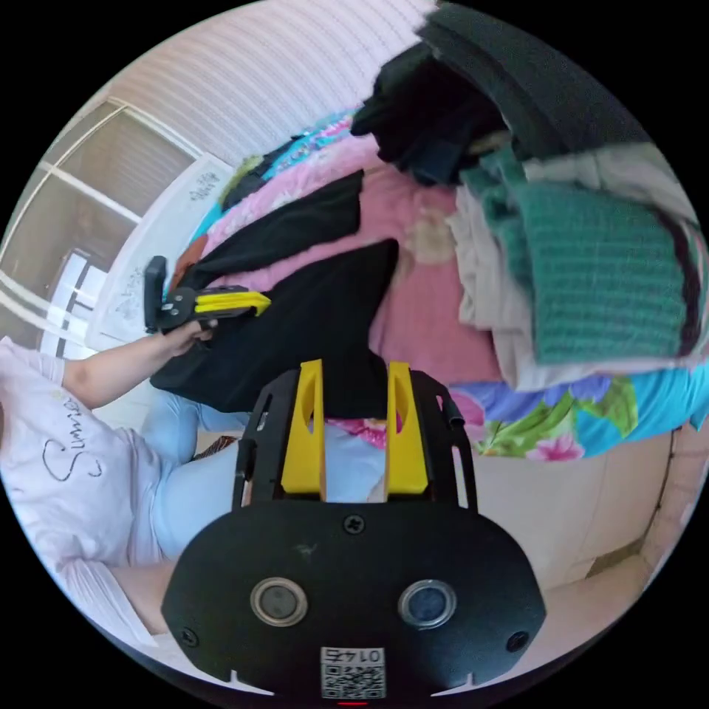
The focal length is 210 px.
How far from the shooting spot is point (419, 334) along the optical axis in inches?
8.13

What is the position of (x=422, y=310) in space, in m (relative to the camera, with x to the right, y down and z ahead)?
(0.071, -0.055, 0.210)

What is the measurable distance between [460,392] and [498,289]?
105 millimetres

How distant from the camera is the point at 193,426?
59.7 cm

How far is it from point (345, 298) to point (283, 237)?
0.255 metres

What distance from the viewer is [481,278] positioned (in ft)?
0.440

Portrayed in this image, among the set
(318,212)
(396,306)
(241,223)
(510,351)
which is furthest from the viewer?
(241,223)

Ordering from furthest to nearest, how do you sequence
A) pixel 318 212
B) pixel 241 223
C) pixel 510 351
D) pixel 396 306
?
pixel 241 223 → pixel 318 212 → pixel 396 306 → pixel 510 351

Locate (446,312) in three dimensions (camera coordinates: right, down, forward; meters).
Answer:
(0.094, -0.050, 0.197)

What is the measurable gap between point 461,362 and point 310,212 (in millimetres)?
396

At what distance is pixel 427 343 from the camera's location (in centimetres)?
20.2

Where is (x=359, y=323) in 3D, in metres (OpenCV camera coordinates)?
(0.005, -0.046, 0.240)

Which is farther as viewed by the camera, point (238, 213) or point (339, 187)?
point (238, 213)

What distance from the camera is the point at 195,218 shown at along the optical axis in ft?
3.896

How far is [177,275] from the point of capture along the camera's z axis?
2.426ft

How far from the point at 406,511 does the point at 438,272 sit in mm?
230

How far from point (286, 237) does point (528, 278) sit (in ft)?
1.372

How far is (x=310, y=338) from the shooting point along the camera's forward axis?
0.879ft

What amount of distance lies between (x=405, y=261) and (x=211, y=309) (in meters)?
0.302

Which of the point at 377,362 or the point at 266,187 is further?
the point at 266,187

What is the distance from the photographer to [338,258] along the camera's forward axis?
278 millimetres

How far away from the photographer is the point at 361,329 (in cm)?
23.7

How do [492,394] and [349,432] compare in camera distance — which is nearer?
[492,394]
